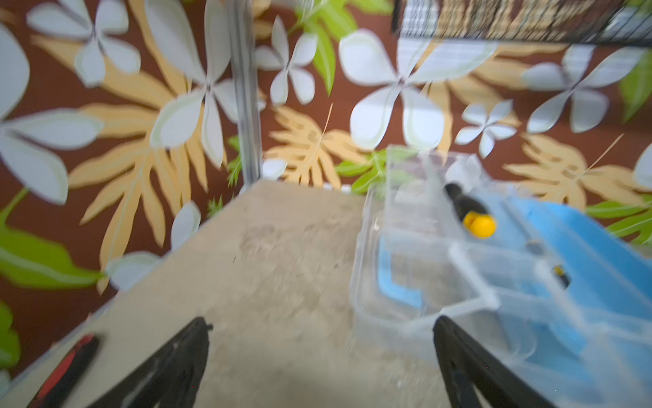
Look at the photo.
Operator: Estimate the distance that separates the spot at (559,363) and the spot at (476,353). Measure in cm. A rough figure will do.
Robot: Roughly 23 cm in a straight line.
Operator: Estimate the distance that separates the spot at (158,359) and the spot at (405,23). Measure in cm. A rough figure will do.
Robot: Roughly 50 cm in a straight line.
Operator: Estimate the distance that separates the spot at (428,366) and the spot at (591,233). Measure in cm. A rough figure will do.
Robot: Roughly 31 cm in a straight line.
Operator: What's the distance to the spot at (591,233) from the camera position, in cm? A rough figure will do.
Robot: About 32 cm from the camera.
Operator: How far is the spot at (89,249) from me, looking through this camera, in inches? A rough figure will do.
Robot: Close to 11 in.
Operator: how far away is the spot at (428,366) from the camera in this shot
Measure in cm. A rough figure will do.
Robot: Approximately 22 cm.
